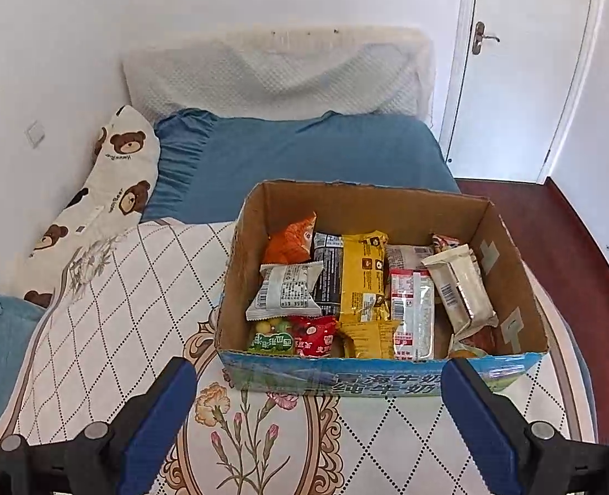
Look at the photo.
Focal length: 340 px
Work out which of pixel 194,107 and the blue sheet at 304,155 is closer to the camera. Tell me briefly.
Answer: The closer one is the blue sheet at 304,155.
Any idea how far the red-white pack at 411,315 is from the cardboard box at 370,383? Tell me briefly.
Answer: roughly 11.4 centimetres
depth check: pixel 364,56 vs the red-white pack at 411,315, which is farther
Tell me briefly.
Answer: Pixel 364,56 is the more distant one.
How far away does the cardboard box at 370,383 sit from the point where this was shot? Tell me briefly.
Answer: The depth is 31.2 centimetres.
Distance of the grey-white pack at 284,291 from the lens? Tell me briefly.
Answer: It's 37.1 centimetres away.
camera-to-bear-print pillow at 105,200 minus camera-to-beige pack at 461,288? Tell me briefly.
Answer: Around 75.9 centimetres deeper.
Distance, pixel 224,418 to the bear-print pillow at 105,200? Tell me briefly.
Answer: Straight line: 110.5 centimetres.
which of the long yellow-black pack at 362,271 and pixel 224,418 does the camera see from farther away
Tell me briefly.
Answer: The long yellow-black pack at 362,271 is further.
